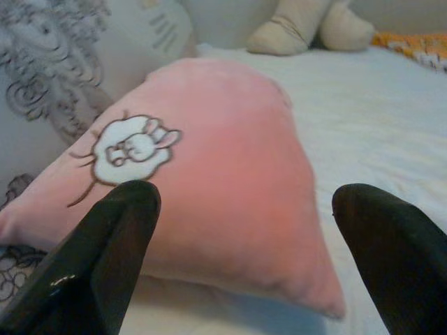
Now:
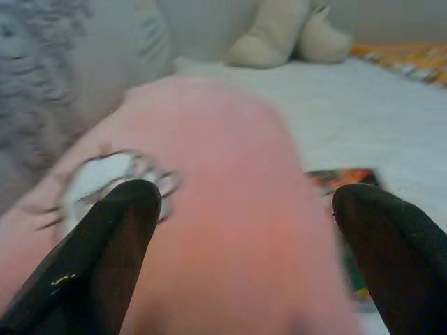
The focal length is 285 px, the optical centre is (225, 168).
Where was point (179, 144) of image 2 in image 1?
[185, 111]
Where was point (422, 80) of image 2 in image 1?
[443, 70]
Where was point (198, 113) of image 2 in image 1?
[204, 89]
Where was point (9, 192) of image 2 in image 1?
[56, 145]
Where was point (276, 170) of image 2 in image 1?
[263, 135]
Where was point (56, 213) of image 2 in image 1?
[92, 156]
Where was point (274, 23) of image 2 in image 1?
[296, 11]
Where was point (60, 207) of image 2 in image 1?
[94, 153]
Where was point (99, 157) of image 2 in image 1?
[122, 119]
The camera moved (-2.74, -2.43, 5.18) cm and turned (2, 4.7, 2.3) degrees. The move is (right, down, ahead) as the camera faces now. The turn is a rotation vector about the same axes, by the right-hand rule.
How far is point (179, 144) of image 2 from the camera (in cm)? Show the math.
Same point in image 1: (185, 111)
Lens distortion: small
Without the rotation = (185, 111) rotated by (-2, -4.7, -2.3) degrees = (159, 123)
Shift in y = 123 - 144 = -21 px
Pixels from centre = 123 - 168 = -45 px
Depth = (focal length * move down - pixels from centre * move ahead) / shift = (285 * (-2.43) - (-45) * 5.18) / (-21) = (-692.55 - (-233.1)) / (-21) = -459.45 / (-21) = 21.9 cm
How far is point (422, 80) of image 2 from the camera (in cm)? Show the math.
Same point in image 1: (443, 70)
Lens distortion: small
Without the rotation = (443, 70) rotated by (-2, -4.7, -2.3) degrees = (402, 78)
Shift in x = 402 - 422 = -20 px
Pixels from centre = 402 - 225 = 177 px
Depth = (focal length * move right - pixels from centre * move ahead) / shift = (285 * (-2.74) - 177 * 5.18) / (-20) = (-780.9 - 916.86) / (-20) = -1697.76 / (-20) = 84.9 cm
